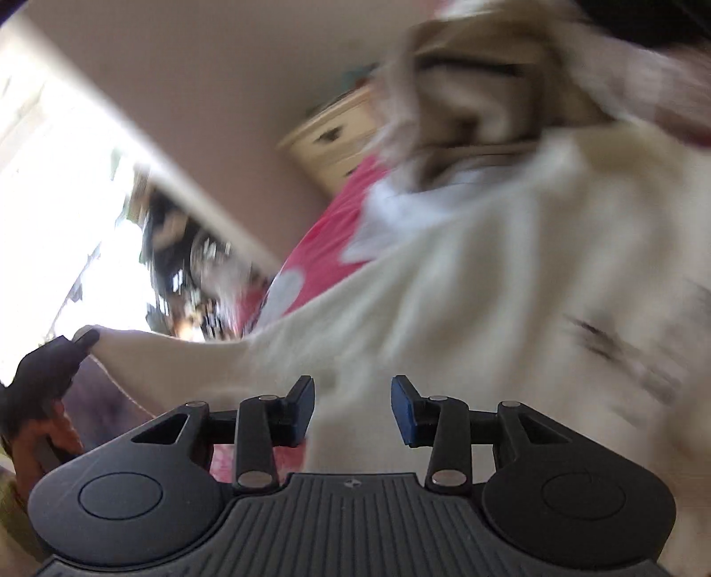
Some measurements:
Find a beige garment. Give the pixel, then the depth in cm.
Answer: 467,93, 24.7 cm
